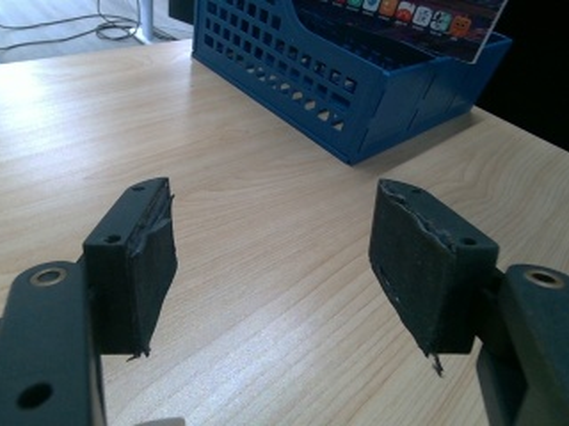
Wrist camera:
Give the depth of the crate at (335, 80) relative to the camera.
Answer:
34.4 cm
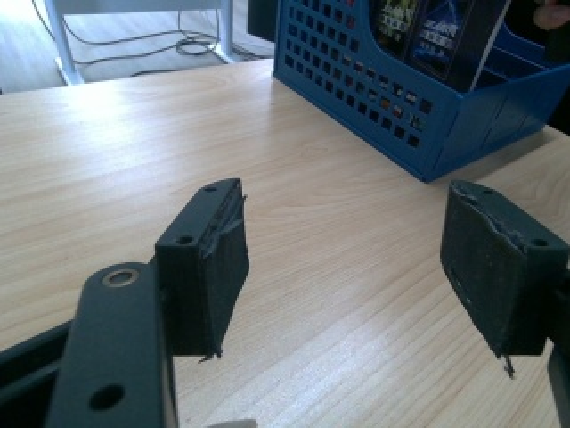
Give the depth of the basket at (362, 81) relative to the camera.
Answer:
38.0 cm
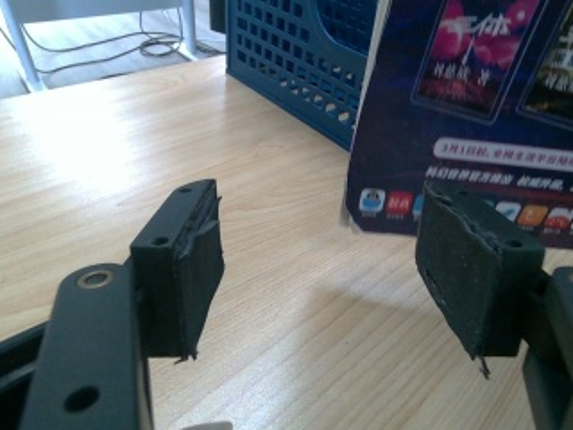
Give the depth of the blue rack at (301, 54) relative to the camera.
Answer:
38.0 cm
